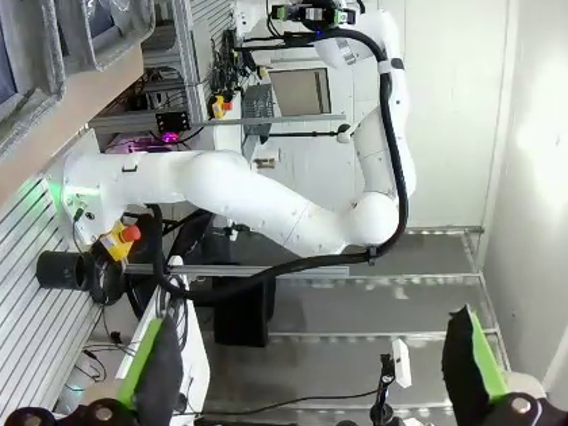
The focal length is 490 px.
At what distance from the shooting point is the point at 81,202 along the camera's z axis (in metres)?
1.006

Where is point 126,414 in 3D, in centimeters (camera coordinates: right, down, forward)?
(-3.4, 4.4, 9.6)

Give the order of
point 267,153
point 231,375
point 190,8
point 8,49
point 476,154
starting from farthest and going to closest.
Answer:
point 476,154 → point 231,375 → point 267,153 → point 190,8 → point 8,49

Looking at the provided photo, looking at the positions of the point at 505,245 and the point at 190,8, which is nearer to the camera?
the point at 190,8

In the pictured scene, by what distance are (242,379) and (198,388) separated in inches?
73.10

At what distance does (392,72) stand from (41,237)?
794 mm

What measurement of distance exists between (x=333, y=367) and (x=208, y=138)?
6.297 feet

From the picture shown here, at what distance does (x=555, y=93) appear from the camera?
8.178 feet

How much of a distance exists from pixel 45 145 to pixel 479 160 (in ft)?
11.562

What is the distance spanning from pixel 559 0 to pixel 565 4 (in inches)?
3.35

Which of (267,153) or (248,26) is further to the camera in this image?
(267,153)

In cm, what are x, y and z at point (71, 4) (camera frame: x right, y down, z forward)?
(-33.0, -32.0, 66.3)

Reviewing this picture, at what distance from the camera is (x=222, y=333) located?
2.807m

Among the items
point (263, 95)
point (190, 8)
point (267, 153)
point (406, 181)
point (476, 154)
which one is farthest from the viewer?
point (476, 154)

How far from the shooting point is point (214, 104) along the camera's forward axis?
2.199m

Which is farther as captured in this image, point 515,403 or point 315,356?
point 315,356

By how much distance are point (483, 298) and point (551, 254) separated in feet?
3.365

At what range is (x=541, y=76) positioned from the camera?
2.663 metres

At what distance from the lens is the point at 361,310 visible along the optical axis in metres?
3.663

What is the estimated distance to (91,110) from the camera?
0.863m

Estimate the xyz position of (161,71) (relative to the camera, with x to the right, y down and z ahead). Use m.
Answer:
(-0.603, -0.696, 2.299)

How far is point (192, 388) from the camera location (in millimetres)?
1495

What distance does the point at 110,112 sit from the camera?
86.68 inches
